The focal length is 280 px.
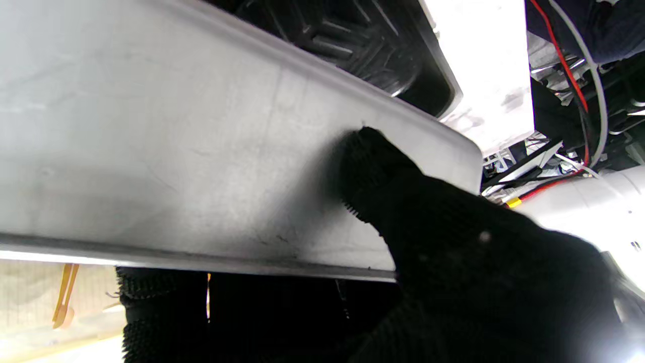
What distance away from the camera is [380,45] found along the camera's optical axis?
0.255 metres

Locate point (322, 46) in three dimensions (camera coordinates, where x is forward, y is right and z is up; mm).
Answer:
(239, 6, 119)

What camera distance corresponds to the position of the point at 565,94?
1825mm

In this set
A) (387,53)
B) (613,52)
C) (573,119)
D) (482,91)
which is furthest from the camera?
(573,119)

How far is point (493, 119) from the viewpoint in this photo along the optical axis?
52.8 centimetres

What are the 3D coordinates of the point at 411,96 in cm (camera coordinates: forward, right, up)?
(32.0, 11.1, 10.2)

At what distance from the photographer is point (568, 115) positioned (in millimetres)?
1511

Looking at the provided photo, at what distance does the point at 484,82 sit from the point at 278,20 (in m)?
0.321

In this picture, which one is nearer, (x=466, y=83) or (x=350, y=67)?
(x=350, y=67)

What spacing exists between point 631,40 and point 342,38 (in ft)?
3.272

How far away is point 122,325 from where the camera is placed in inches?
24.97

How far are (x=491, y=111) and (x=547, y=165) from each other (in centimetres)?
53.8

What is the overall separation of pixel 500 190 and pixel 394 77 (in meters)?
0.745

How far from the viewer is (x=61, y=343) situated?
54.6 centimetres

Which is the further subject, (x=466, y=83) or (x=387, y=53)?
(x=466, y=83)

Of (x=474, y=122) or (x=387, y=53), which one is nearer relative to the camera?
(x=387, y=53)

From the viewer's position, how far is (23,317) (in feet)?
1.729

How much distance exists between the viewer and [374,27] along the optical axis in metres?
0.234

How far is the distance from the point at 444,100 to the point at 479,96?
18.2cm

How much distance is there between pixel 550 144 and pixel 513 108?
1.201 feet

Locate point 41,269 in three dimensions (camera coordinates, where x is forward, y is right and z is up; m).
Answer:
(0.583, -0.592, -0.185)

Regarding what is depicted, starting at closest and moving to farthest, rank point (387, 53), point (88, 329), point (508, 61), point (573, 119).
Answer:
point (387, 53), point (508, 61), point (88, 329), point (573, 119)

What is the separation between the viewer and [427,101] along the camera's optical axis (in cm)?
30.8
